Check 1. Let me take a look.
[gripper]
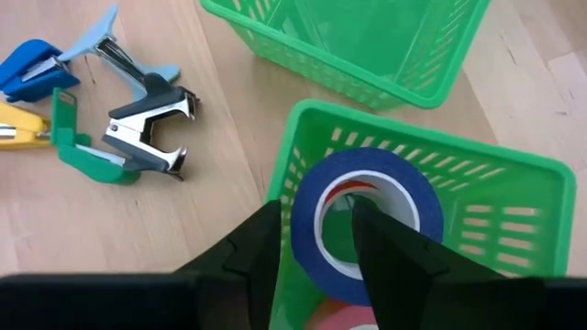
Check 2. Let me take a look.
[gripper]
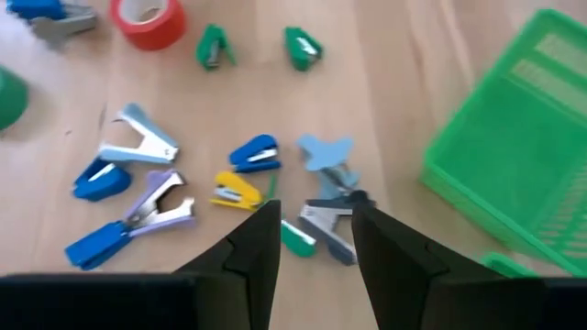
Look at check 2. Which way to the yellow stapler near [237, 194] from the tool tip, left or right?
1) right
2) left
2) left
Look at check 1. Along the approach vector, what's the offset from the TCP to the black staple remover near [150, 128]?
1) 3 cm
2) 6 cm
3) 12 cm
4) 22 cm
2) 6 cm
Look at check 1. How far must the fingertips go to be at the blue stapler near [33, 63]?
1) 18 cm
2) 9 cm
1) 18 cm
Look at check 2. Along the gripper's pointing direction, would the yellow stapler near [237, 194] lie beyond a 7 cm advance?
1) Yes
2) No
1) Yes
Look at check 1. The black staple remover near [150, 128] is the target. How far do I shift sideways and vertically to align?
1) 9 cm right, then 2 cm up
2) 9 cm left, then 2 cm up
2) 9 cm left, then 2 cm up
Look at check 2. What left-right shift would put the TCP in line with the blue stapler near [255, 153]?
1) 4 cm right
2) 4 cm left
2) 4 cm left
